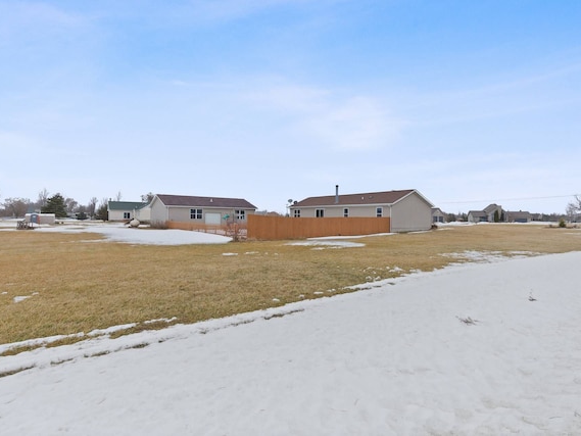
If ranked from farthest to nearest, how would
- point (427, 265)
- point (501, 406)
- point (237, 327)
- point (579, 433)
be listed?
point (427, 265) > point (237, 327) > point (501, 406) > point (579, 433)

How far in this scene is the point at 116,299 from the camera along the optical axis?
6.30m

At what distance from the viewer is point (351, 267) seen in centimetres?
1017

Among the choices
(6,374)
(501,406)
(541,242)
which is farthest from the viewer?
(541,242)

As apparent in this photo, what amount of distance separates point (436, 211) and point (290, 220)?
57225 mm

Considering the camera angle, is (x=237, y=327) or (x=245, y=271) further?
(x=245, y=271)

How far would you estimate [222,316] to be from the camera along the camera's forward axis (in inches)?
213

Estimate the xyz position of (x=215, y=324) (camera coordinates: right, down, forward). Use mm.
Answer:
(-1227, 1770, 4993)

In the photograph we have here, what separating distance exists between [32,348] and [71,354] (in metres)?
0.73

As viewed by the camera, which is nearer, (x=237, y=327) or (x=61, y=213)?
(x=237, y=327)

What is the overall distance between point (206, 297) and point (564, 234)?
3926 cm

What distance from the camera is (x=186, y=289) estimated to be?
23.4 ft

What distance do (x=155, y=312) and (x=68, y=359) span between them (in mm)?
1752

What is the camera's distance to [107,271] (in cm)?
924

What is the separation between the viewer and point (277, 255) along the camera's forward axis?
13.1 meters

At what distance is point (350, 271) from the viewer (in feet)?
31.1

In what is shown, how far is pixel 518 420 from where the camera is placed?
2497 millimetres

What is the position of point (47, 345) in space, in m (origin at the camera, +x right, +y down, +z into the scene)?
(-3.33, 1.76, 4.24)

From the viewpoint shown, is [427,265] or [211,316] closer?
[211,316]

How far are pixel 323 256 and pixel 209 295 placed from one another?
6.83 metres

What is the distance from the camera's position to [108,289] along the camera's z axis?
7.08 metres

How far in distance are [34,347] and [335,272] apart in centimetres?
712

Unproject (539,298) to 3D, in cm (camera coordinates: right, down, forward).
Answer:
(559, 181, 639)
